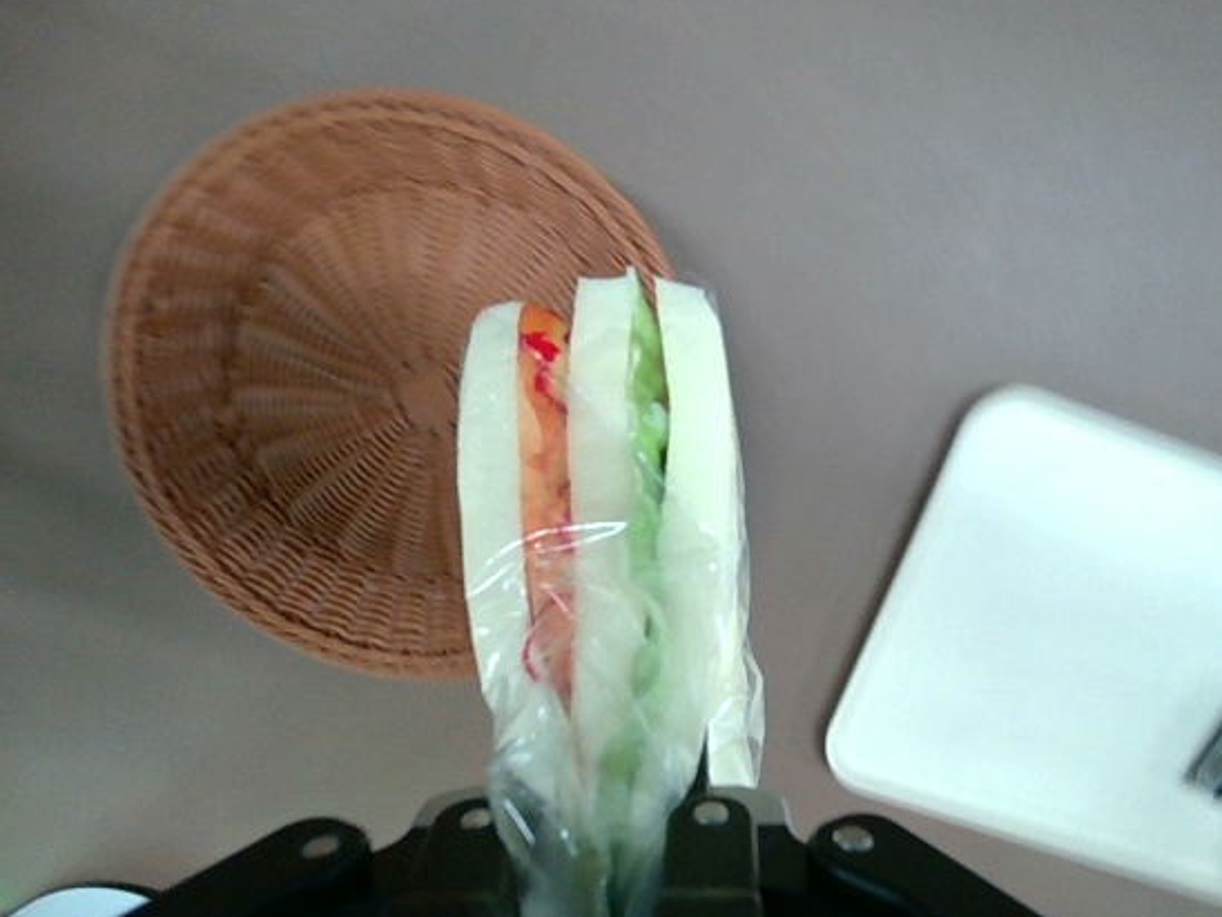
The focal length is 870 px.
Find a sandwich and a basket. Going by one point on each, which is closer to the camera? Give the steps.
Sandwich: at (598, 563), depth ≈ 13.6 cm
Basket: at (313, 362), depth ≈ 46.2 cm
Depths: 13.6 < 46.2
Closer: sandwich
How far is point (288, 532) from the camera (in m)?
0.480
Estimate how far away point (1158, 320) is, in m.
0.481
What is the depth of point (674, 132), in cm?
44.8
